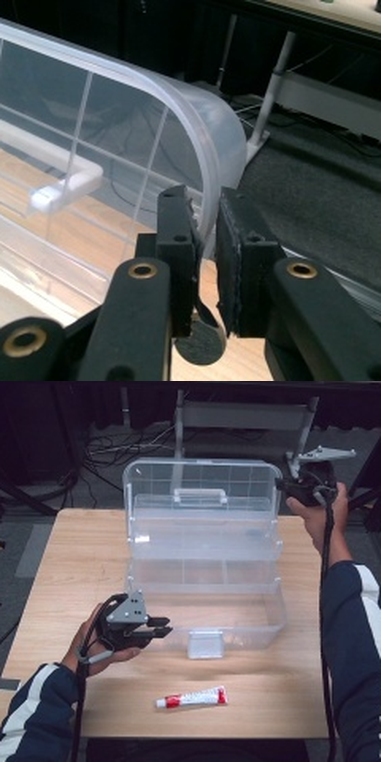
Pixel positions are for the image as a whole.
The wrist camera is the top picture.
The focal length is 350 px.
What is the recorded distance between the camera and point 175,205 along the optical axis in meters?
0.104

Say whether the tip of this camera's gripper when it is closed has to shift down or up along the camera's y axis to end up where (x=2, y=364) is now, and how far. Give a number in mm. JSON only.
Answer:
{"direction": "down", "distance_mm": 19}

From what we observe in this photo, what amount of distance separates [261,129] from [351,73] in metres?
0.471

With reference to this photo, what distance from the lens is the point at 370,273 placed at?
1.259m

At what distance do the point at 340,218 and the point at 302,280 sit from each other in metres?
1.487

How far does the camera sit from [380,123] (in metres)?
1.390

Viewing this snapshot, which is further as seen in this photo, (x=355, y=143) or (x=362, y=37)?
(x=355, y=143)

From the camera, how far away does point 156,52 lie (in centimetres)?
170.6

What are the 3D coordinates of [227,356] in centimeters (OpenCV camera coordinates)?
(3.4, 15.1, 31.6)

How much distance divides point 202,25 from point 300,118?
73.0 centimetres

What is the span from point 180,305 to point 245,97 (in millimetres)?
2012

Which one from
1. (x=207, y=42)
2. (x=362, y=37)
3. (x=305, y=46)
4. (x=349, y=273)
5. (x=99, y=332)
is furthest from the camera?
(x=207, y=42)

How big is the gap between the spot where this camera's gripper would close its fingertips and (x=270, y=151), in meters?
1.633

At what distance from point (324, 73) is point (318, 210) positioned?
2.114ft

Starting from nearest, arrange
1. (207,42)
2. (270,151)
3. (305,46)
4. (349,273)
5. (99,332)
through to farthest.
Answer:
1. (99,332)
2. (349,273)
3. (305,46)
4. (270,151)
5. (207,42)

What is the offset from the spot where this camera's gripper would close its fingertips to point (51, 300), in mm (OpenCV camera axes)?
(-99, 70, 120)

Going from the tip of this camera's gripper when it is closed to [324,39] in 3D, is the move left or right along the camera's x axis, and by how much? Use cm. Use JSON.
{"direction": "right", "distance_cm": 31.0}

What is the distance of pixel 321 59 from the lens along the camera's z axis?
5.151 ft

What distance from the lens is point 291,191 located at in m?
1.509

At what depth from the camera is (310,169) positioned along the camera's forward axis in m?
1.632

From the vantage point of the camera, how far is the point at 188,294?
0.082 metres

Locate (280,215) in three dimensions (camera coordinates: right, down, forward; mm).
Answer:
(357, 98, 1400)

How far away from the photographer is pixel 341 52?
60.52 inches

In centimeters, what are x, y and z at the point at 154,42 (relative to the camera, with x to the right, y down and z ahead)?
(-17.2, -71.1, 164.1)

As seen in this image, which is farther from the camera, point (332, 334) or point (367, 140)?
point (367, 140)

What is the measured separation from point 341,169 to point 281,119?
43.0cm

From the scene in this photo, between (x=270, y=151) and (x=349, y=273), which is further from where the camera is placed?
(x=270, y=151)
